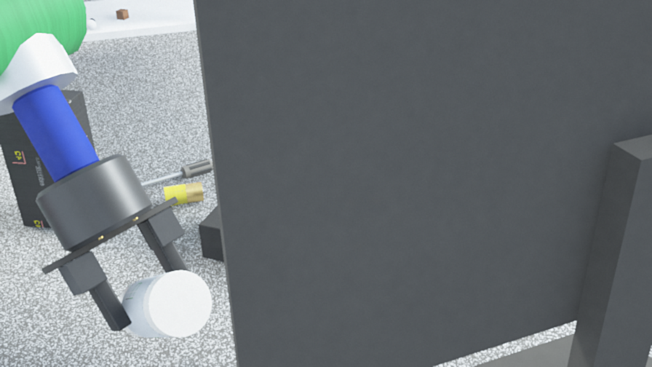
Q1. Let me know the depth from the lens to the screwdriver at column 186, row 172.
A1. 98.0 centimeters

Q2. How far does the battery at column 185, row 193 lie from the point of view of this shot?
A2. 91.7 centimeters

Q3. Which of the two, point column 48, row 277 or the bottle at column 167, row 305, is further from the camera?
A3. Point column 48, row 277

